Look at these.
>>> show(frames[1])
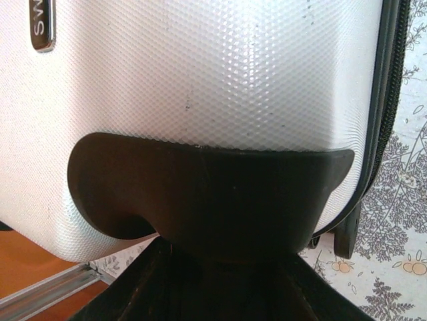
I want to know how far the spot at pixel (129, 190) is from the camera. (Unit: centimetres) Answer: 7.7cm
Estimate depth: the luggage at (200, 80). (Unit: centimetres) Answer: 6.1cm
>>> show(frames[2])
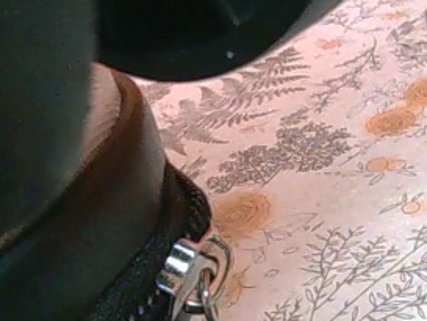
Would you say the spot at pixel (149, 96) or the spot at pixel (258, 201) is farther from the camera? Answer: The spot at pixel (149, 96)
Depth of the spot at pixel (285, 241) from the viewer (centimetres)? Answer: 28.2cm
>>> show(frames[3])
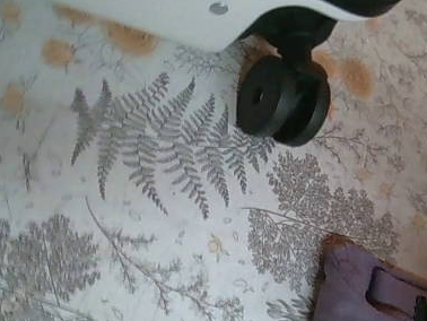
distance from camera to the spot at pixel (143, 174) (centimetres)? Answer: 28.5cm
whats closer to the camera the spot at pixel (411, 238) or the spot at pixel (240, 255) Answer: The spot at pixel (240, 255)
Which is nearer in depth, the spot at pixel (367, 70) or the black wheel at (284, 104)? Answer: The black wheel at (284, 104)
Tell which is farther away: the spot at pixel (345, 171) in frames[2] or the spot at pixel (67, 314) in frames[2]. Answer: The spot at pixel (345, 171) in frames[2]
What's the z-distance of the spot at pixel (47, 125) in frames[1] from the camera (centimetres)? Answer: 8.5cm
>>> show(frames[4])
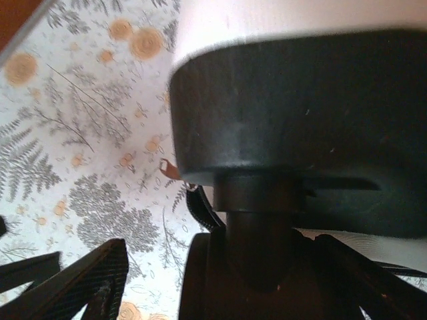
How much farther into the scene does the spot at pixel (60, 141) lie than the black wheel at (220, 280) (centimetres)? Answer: 24.4cm
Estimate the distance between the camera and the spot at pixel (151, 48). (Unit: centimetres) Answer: 31.2cm
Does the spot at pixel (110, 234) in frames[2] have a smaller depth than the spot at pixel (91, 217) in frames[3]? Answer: Yes
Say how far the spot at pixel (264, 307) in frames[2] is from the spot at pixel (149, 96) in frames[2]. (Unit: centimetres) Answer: 29.1cm
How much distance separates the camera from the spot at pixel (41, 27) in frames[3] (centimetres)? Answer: 27.5cm
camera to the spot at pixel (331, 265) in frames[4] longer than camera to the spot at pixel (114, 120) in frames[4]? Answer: No
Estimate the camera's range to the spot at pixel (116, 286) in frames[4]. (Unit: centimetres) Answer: 8.5cm
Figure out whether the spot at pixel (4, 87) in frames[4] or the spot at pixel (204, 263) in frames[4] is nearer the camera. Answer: The spot at pixel (204, 263) in frames[4]
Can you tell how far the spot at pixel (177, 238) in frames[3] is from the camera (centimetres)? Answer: 28.6cm
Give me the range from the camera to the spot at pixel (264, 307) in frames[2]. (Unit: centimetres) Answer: 24.9cm
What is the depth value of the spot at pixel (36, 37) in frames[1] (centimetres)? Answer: 8.1cm
